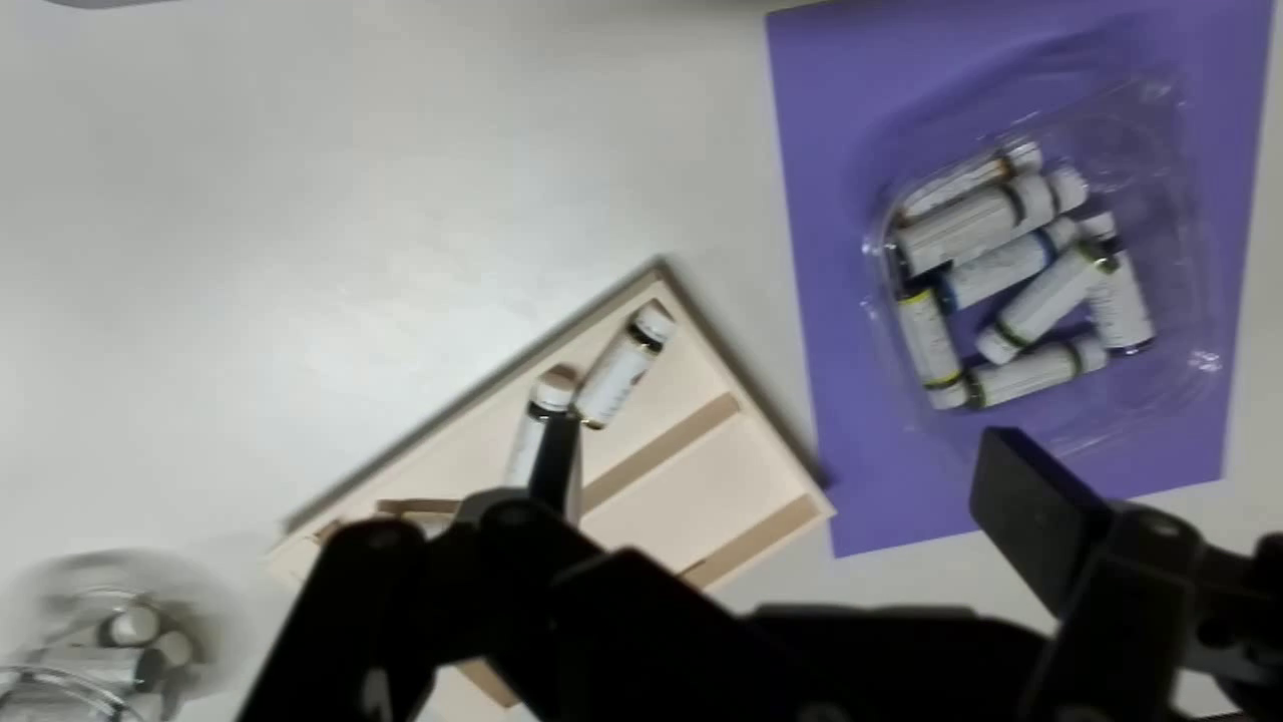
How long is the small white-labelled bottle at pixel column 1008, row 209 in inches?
4.2 inches

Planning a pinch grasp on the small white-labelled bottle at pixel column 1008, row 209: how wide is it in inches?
1.2 inches

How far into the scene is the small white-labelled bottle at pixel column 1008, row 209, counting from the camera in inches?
14.6 inches

